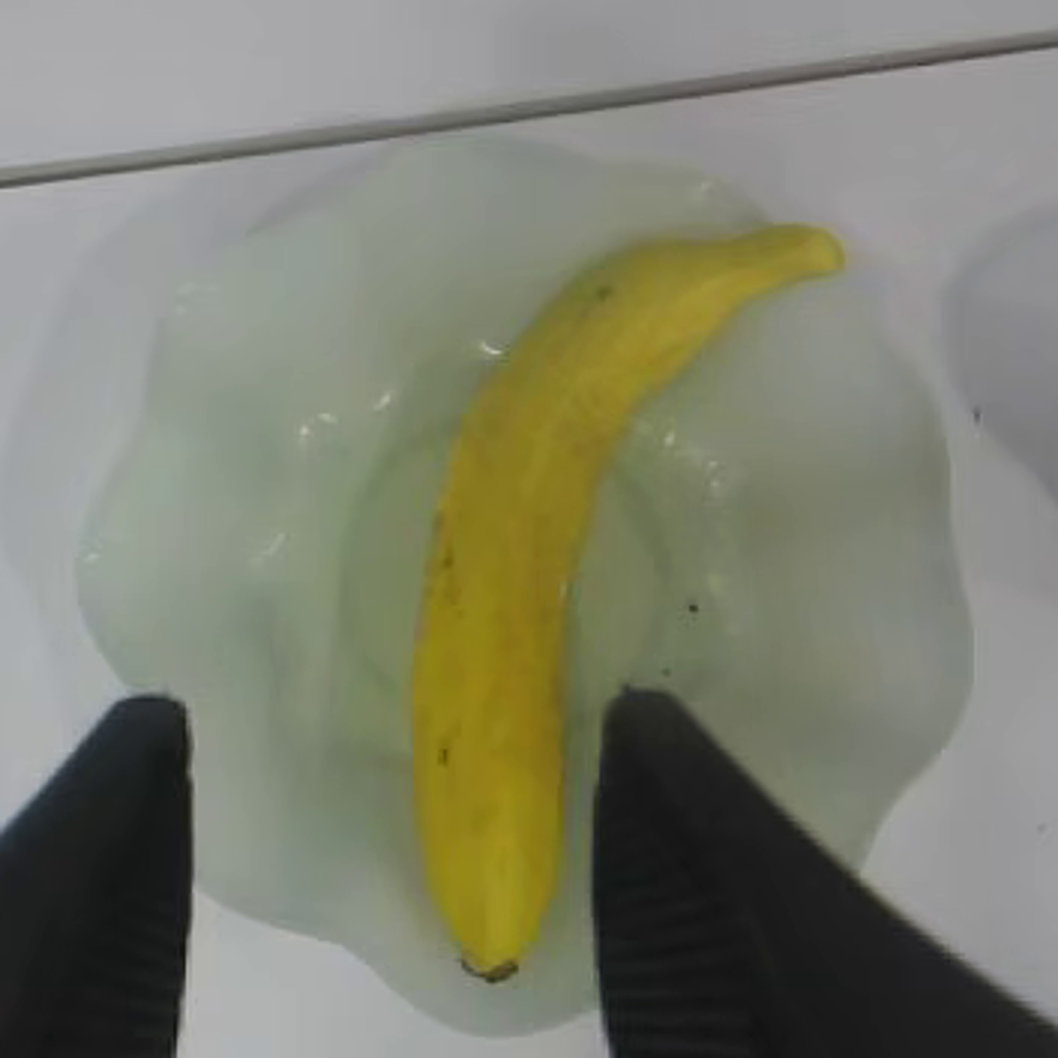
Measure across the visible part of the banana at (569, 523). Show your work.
True size: about 16.6 cm
Opposite edges: (423, 844), (696, 244)
Size in pixels = sqrt((696 - 423)^2 + (844 - 244)^2) = 659 px
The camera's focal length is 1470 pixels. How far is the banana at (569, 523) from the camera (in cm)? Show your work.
Depth = focal length * true size / size in pixels = 1470 * 16.6 / 659 = 37.0 cm
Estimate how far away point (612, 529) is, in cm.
41.8
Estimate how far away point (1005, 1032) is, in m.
0.073
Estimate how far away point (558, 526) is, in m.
0.383
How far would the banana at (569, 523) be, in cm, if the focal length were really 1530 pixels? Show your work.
Depth = focal length * true size / size in pixels = 1530 * 16.6 / 659 = 38.5 cm
